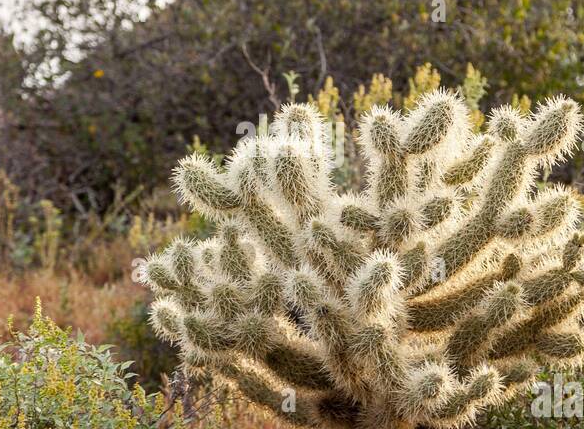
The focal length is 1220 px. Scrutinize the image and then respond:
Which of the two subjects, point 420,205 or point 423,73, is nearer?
point 420,205

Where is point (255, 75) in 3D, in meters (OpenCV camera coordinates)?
(-0.25, -0.96, 8.45)

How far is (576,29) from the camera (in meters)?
8.93

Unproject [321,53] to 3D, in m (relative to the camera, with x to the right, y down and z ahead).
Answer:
(0.19, -1.03, 7.78)

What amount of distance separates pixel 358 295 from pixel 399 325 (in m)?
0.29

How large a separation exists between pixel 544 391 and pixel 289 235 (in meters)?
1.00

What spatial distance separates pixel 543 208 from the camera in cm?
359

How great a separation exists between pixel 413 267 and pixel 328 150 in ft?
1.64

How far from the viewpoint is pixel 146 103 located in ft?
28.4

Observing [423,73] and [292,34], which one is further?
[292,34]

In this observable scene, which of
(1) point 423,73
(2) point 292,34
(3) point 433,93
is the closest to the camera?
(3) point 433,93

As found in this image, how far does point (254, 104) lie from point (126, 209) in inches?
47.5

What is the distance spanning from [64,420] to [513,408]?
1433mm

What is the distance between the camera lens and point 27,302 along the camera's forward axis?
673cm

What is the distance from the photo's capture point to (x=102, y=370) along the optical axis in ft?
12.4

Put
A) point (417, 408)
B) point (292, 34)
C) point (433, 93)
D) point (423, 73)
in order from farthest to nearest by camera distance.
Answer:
point (292, 34) > point (423, 73) > point (433, 93) > point (417, 408)

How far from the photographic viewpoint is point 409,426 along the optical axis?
354cm

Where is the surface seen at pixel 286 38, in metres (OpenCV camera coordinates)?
(-0.04, -1.19, 8.23)

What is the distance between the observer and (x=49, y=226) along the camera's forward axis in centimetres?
767

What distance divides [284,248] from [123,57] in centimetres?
570

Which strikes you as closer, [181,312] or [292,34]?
[181,312]

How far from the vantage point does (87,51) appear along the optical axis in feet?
30.0

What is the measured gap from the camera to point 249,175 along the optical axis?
346cm
